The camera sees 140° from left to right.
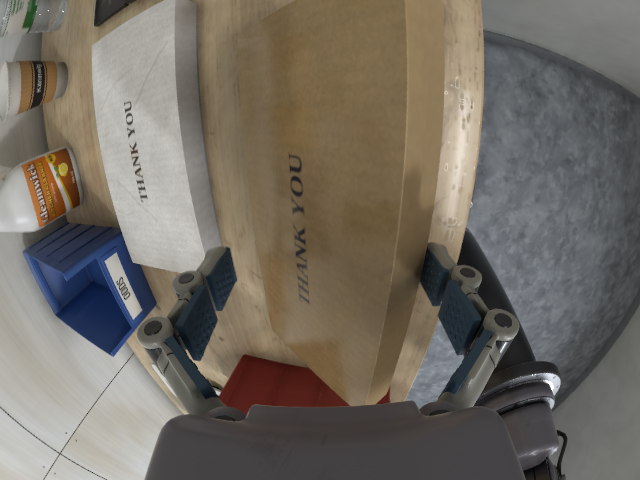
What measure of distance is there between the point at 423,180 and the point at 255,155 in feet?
0.382

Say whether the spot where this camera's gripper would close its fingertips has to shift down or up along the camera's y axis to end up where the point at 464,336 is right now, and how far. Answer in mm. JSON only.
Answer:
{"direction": "down", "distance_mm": 25}

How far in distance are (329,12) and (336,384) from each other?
0.243 m

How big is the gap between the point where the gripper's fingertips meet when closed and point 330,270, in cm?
0.8

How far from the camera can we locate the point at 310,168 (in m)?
0.130

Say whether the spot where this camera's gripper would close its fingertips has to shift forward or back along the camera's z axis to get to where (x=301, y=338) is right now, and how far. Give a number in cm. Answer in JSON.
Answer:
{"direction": "forward", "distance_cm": 7.4}

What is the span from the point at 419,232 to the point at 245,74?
148mm

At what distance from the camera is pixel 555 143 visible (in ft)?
2.491

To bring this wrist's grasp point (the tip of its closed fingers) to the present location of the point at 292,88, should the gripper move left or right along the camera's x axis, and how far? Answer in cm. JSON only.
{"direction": "left", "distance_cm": 1.8}

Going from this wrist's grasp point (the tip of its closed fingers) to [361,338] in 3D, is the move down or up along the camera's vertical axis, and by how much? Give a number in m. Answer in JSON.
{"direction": "down", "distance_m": 0.044}

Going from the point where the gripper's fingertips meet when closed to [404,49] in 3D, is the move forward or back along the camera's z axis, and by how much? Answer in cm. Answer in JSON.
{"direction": "back", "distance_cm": 7.1}

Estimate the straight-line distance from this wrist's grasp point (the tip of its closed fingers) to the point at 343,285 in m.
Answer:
0.015

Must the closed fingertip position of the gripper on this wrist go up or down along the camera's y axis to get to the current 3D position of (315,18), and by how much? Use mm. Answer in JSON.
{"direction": "up", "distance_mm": 113}

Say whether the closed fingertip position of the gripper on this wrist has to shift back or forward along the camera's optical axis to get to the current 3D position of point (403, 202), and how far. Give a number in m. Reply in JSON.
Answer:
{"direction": "back", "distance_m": 0.044}

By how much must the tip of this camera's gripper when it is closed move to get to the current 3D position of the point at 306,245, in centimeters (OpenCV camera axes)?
(-1.2, -0.9, 1.7)

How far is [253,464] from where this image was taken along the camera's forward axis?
1.32 inches

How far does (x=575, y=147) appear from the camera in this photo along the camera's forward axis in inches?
28.67

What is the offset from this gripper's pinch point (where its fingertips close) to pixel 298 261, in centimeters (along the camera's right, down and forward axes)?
(-1.8, 0.1, 3.2)

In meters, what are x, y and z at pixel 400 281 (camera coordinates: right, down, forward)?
(0.038, 0.020, 0.119)

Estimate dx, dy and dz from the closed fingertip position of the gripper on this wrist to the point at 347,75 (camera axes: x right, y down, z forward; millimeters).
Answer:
(7, -79, -48)
